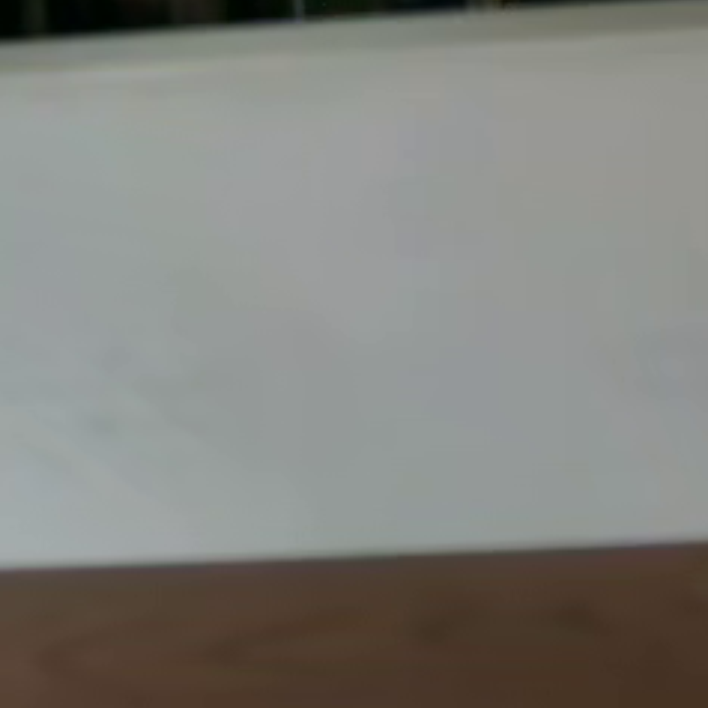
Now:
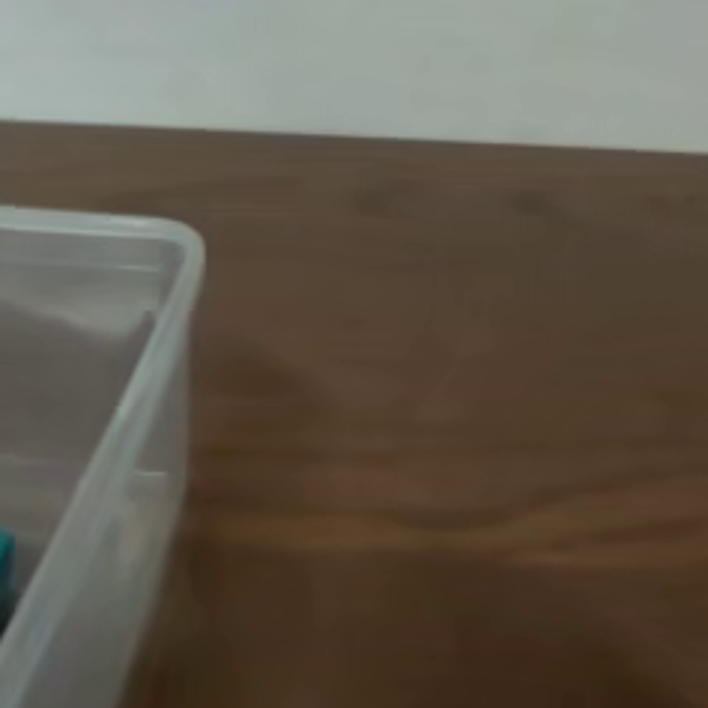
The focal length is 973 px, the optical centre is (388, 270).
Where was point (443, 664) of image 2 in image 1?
out of view
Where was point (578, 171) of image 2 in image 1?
[610, 572]
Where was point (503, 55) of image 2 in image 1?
[531, 474]
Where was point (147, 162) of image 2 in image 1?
[233, 601]
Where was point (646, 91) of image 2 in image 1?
[661, 491]
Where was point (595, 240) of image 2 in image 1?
[630, 654]
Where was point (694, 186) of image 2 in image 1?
out of view
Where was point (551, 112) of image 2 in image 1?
[580, 516]
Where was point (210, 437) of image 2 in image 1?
out of view
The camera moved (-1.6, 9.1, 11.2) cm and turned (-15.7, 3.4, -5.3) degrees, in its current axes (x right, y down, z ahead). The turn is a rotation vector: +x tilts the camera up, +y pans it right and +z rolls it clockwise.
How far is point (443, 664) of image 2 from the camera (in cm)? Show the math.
Match in image 1: out of view, so can't triangulate
Depth by eye: about 28.8 cm
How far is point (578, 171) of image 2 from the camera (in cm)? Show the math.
Match in image 1: (610, 572)
Lens distortion: small
With the camera's turn undone = (610, 572) rotated by (15.7, -3.4, 5.3) degrees = (526, 310)
Shift in y = 310 - 171 = 139 px
Pixels from centre = 310 - 270 = 40 px
Depth = (focal length * move down - pixels from centre * move ahead) / shift = (973 * 9.1 - 40 * 11.2) / 139 = (8854.3 - 448) / 139 = 8406.3 / 139 = 60.5 cm
